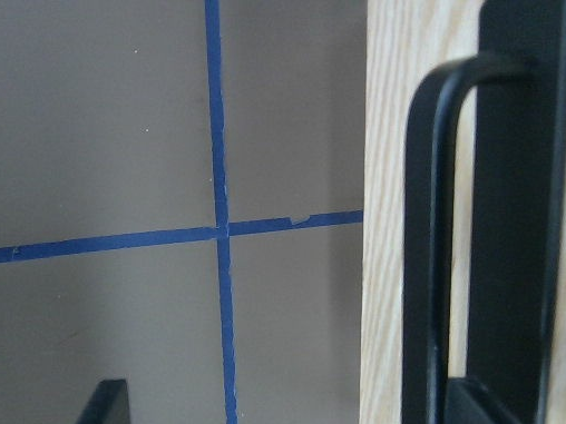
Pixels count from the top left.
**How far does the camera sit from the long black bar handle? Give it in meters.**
In camera coordinates, the long black bar handle has a depth of 0.123 meters.

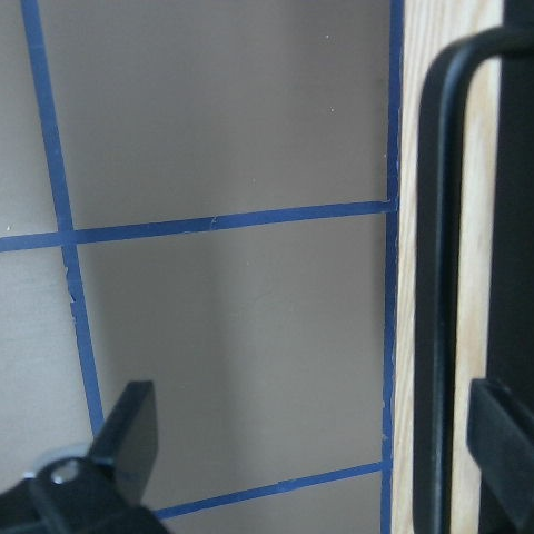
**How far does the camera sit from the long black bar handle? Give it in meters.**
In camera coordinates, the long black bar handle has a depth of 0.125 meters.

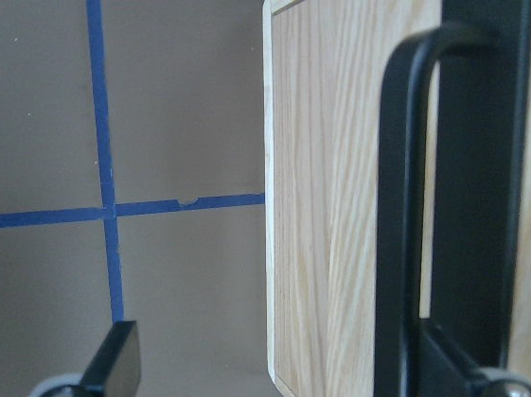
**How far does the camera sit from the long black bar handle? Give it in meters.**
In camera coordinates, the long black bar handle has a depth of 0.120 meters.

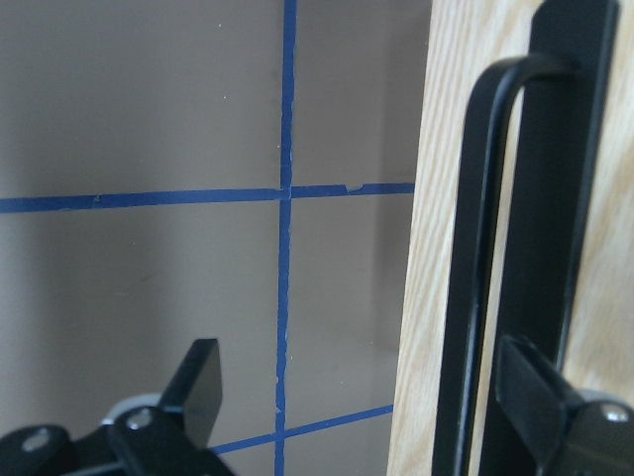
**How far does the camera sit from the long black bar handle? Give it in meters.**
In camera coordinates, the long black bar handle has a depth of 0.123 meters.

